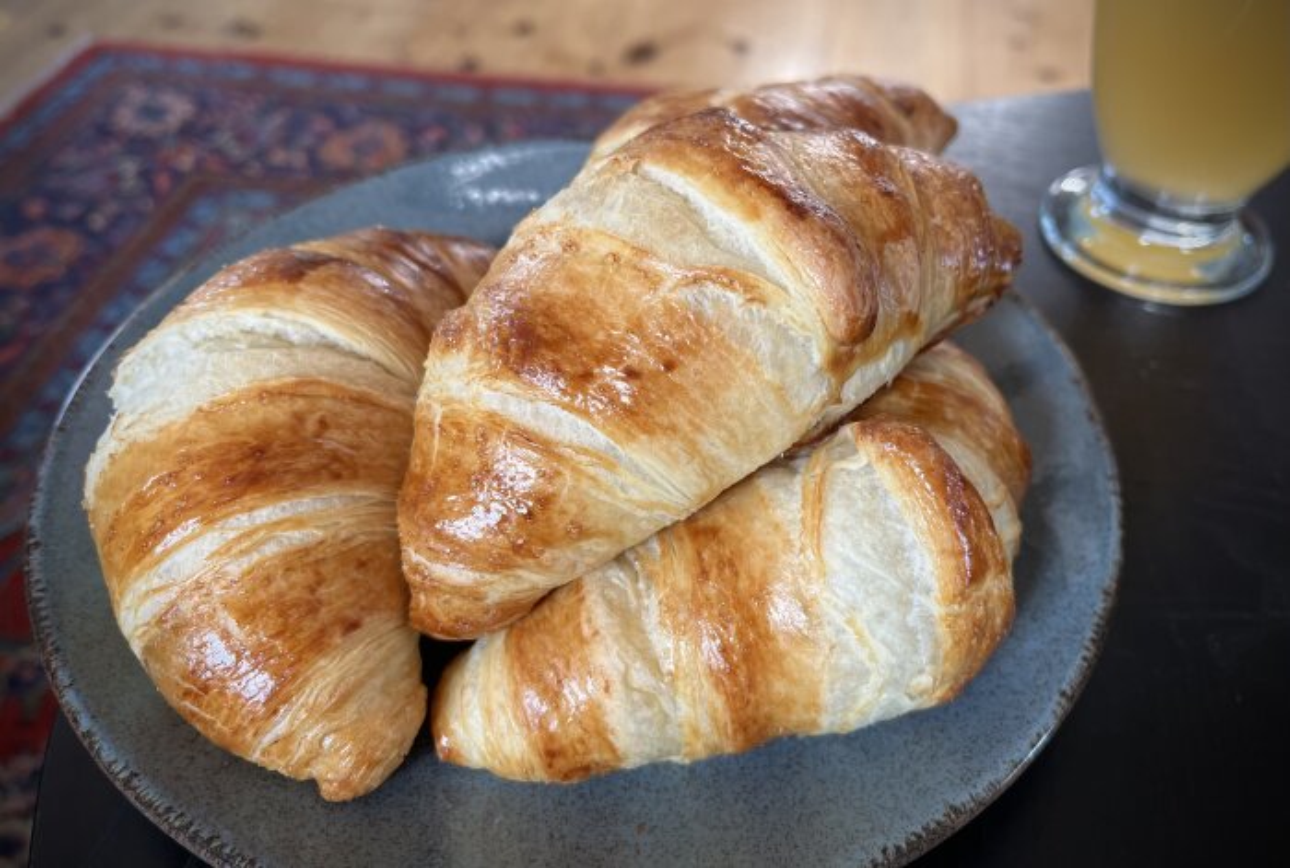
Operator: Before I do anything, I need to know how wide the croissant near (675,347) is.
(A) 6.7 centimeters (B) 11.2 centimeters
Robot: A
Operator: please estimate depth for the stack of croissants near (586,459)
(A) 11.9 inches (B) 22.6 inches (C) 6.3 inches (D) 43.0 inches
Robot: A
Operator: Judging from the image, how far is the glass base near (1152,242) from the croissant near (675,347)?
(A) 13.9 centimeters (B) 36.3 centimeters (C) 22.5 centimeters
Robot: C
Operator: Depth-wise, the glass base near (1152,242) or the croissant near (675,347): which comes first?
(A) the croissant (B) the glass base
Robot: A
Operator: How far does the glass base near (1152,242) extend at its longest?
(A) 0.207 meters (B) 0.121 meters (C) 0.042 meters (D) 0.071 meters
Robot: D
